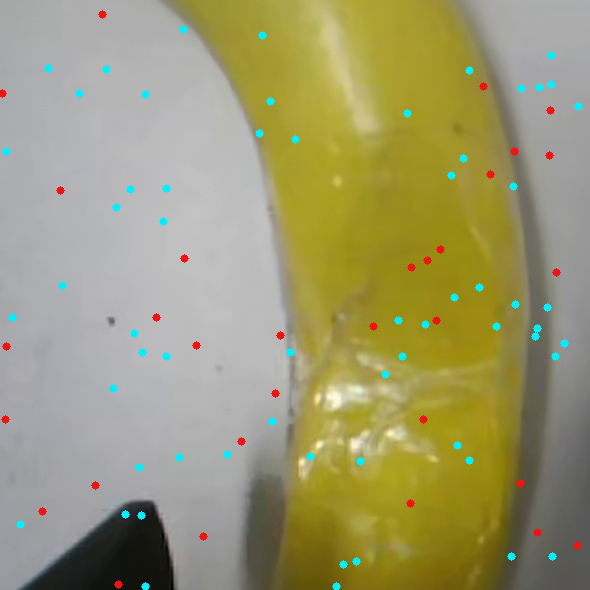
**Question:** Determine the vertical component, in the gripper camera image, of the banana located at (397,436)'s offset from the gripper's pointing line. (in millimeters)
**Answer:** up: 21 mm

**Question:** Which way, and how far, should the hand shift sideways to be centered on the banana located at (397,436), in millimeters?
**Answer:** left: 3 mm

